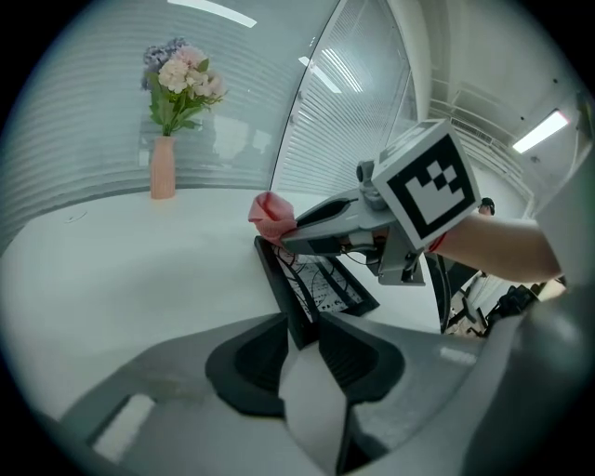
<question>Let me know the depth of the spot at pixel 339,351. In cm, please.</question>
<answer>I'd say 7.0 cm.</answer>
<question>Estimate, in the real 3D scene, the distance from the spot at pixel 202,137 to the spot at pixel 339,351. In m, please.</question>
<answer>Best guess: 0.490 m.</answer>
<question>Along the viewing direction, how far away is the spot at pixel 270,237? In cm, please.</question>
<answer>It's about 17.0 cm away.</answer>
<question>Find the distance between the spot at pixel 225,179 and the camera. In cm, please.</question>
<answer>It's 39.6 cm away.</answer>
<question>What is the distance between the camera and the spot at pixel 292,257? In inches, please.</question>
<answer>7.4 in from the camera.</answer>
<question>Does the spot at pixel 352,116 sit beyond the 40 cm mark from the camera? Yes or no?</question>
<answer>Yes</answer>
